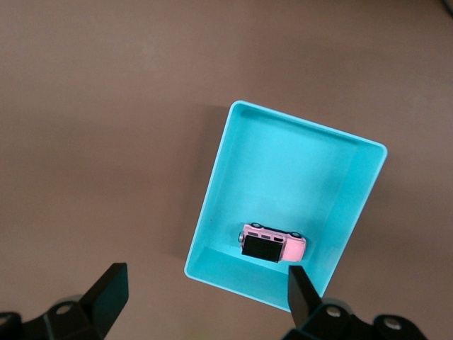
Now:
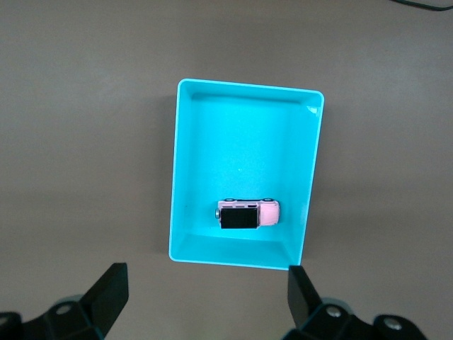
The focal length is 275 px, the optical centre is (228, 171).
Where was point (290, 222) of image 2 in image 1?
[313, 264]
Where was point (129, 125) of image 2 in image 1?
[172, 127]
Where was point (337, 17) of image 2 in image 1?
[424, 57]
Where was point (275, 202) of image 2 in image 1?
[303, 239]
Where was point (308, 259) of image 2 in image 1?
hidden
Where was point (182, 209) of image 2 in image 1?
[207, 224]
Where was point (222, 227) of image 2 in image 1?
[243, 252]
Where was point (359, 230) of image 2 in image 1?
[384, 287]
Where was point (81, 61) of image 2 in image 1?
[137, 53]
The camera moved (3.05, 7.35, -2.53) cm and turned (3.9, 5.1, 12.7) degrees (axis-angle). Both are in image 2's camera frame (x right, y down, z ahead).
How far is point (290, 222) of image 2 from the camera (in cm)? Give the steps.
Same point in image 1: (313, 264)
Lens distortion: small
With the camera's turn undone = (313, 264) rotated by (-3.9, -5.1, -12.7) degrees = (309, 264)
Shift in y = 264 - 222 = 42 px
Pixels from centre = 264 - 171 = 93 px
Depth = (focal length * move down - pixels from centre * move ahead) / shift = (275 * 7.35 - 93 * (-2.53)) / 42 = (2021.25 - (-235.29)) / 42 = 2256.54 / 42 = 53.7 cm
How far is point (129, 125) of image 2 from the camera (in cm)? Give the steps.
Same point in image 1: (172, 127)
Lens distortion: small
With the camera's turn undone = (172, 127) rotated by (-3.9, -5.1, -12.7) degrees = (140, 161)
Shift in y = 161 - 125 = 36 px
Pixels from centre = 161 - 171 = -10 px
Depth = (focal length * move down - pixels from centre * move ahead) / shift = (275 * 7.35 - (-10) * (-2.53)) / 36 = (2021.25 - 25.3) / 36 = 1995.95 / 36 = 55.4 cm
